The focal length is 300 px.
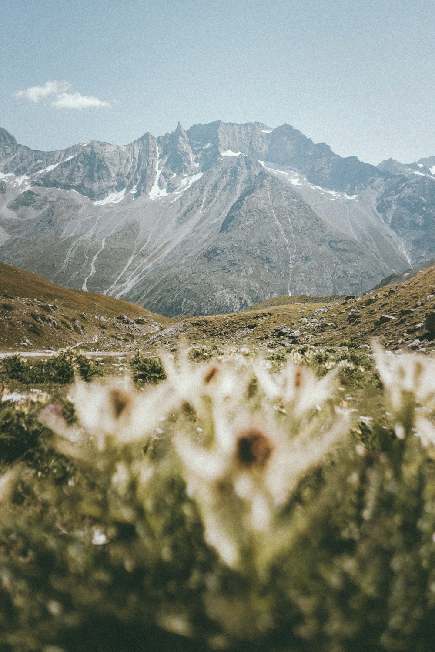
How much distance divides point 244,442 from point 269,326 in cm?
3581

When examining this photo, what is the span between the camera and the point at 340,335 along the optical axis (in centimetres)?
2558

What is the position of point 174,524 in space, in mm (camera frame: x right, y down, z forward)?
(-353, 1623, 2453)

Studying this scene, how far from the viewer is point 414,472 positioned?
2.92 m

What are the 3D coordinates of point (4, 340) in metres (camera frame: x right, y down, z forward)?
(-23.27, 1.55, 32.88)

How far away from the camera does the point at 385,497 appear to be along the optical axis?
2717 millimetres

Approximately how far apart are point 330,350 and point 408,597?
601 inches

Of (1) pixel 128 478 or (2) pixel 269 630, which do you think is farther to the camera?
(1) pixel 128 478

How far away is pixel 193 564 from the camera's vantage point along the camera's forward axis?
2.19 metres

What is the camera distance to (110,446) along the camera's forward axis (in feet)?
9.91

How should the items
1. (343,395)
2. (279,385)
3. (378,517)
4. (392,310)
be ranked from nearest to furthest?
(378,517)
(279,385)
(343,395)
(392,310)

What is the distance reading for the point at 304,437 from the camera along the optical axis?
3699mm

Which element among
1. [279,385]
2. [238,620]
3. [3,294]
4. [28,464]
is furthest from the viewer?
[3,294]

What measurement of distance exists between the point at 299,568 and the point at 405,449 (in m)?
2.51

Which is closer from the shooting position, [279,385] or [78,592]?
[78,592]

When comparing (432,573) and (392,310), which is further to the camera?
(392,310)

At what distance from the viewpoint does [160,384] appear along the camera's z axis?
7.98 meters

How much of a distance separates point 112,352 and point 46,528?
35484mm

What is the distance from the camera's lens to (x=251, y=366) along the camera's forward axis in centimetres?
691

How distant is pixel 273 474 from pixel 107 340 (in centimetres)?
5172

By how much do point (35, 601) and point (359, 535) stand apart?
2.45m

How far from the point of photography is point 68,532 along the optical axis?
2857 mm

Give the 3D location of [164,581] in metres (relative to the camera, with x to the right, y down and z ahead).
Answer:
(-0.38, 1.82, 2.14)
